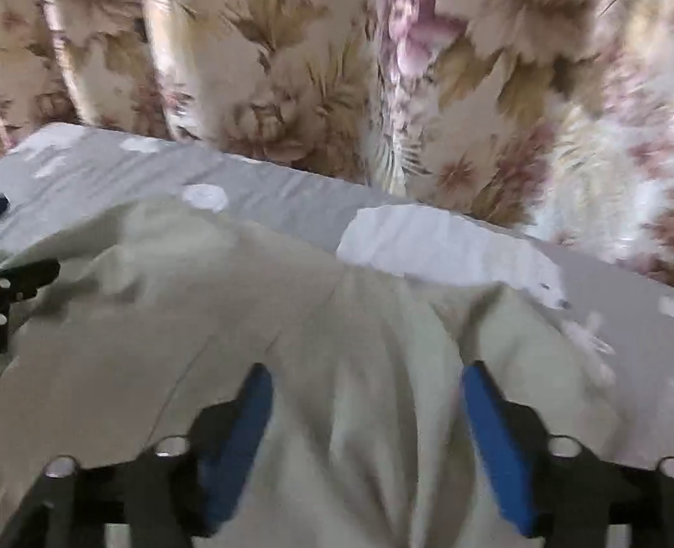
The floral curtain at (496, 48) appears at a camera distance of 11.1 inches.
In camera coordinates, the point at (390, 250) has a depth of 11.9 inches.
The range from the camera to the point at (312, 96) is 17.5 inches.
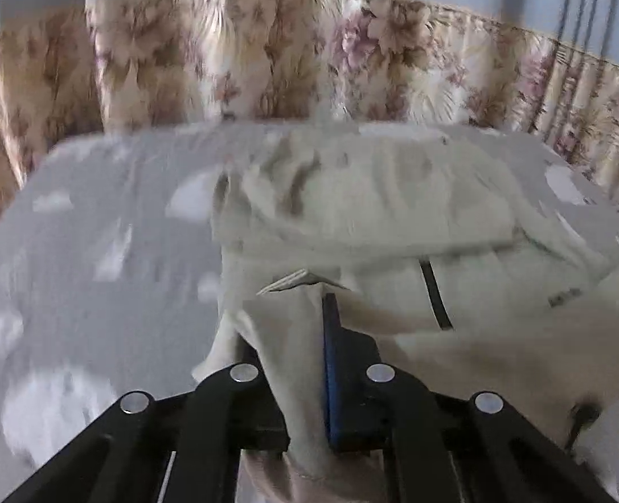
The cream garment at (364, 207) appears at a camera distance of 13.5 inches.
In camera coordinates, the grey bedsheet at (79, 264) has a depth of 12.9 inches.
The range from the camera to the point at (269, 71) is 23.1 inches.
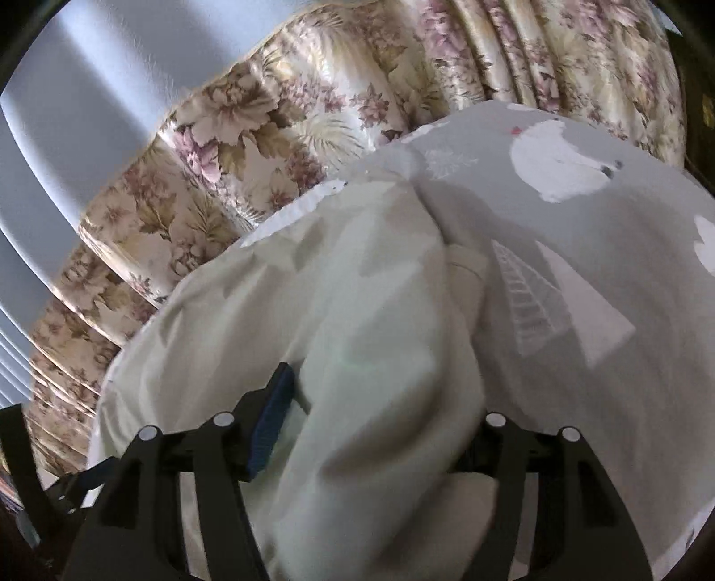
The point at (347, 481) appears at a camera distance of 2.6 inches.
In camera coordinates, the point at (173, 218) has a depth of 17.2 inches.
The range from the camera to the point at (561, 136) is 7.5 inches.
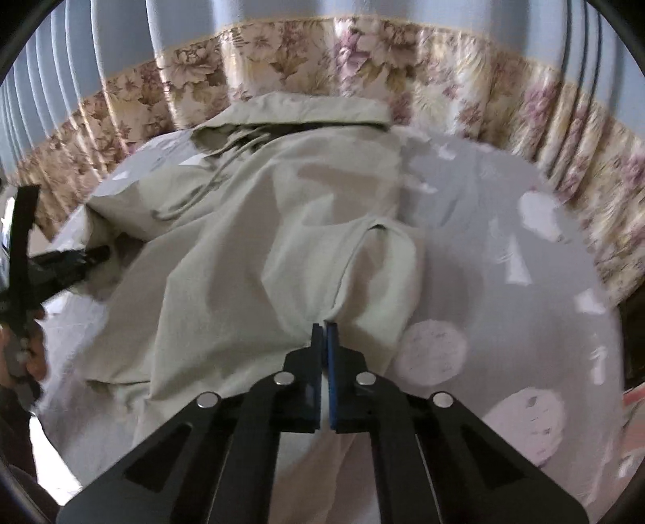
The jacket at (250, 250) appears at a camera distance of 5.9 inches.
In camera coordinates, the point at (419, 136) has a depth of 15.9 inches.
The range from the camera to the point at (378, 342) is 4.6 inches.
